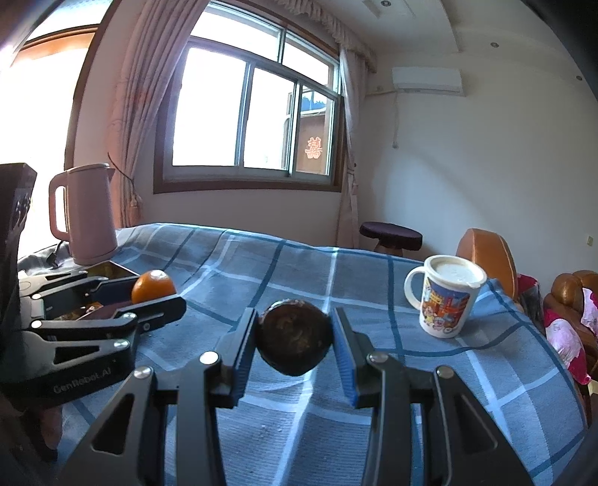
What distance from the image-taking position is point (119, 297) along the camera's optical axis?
0.137m

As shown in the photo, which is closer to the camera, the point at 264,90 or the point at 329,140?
the point at 264,90

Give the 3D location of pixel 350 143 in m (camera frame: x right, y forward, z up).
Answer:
(0.618, 2.145, 1.176)

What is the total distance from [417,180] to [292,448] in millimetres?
2525

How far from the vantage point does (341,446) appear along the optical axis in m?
0.129

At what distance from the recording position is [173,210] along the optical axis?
1204 mm

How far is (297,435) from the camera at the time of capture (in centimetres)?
13.6

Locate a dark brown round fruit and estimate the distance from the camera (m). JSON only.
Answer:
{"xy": [295, 342], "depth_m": 0.103}

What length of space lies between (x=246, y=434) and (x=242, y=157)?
5.353ft

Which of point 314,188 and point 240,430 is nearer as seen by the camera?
point 240,430

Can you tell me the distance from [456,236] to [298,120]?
188.7cm

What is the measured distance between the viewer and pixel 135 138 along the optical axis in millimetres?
812

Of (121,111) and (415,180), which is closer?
(121,111)

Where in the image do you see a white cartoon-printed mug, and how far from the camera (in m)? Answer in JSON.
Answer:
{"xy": [446, 299], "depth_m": 0.240}

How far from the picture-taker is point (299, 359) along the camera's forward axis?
0.331ft

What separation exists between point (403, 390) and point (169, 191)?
4.530 ft

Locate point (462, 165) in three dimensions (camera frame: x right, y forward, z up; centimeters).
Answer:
(168.7, 166.3, 89.7)

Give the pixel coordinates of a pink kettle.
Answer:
[87,215]

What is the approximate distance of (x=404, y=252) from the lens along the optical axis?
211.6 centimetres

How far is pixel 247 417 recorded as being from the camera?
153 millimetres
